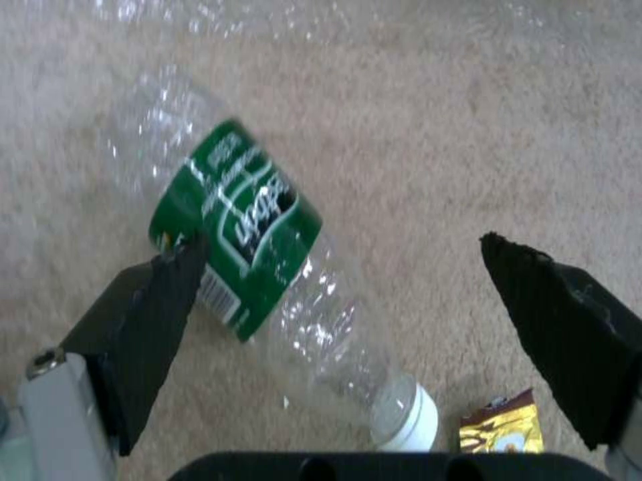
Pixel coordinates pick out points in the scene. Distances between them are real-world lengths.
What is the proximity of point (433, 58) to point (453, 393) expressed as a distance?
0.608 feet

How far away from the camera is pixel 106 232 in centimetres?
16.1

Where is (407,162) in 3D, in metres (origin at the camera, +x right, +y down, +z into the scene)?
(0.060, -0.041, 0.224)

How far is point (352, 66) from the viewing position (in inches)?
8.96

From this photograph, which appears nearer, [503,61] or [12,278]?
[12,278]

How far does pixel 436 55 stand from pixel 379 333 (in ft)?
0.564

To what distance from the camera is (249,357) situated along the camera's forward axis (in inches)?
6.62

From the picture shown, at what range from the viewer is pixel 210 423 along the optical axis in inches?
6.18

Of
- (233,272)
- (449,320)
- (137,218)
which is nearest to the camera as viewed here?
(233,272)

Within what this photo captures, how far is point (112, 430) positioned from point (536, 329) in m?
0.112

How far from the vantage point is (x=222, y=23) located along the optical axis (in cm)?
20.5

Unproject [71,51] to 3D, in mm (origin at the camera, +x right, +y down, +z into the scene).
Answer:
(-134, -77, 174)

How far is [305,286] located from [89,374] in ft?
0.409

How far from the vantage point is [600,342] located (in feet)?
0.246

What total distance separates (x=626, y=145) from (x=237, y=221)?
0.366 metres

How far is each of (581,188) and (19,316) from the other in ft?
1.244

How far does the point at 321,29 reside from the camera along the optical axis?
0.226 metres

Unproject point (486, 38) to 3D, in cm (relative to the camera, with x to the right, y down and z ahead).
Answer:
(14.1, -13.0, 27.5)

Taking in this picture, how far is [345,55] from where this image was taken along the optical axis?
22.7 centimetres

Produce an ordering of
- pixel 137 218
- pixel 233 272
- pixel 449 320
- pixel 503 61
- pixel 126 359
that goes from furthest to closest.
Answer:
1. pixel 503 61
2. pixel 449 320
3. pixel 137 218
4. pixel 233 272
5. pixel 126 359

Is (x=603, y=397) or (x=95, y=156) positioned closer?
(x=603, y=397)

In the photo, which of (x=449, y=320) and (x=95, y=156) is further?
(x=449, y=320)

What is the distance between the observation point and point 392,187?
216 millimetres
